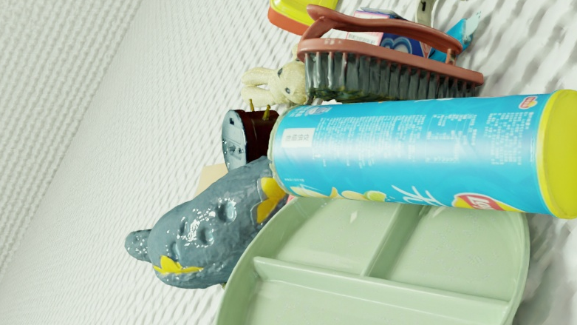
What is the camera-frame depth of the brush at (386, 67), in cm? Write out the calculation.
Edges: (301, 60), (480, 73)
Physical size across the line of sight ≈ 13.4 cm
Size in the image = √((480 - 301)² + (73 - 60)²) = 179 px
Focal length ≈ 680 px
Depth = focal length · physical size / size in the image = 680 · 13.4 / 179 = 50.9 cm
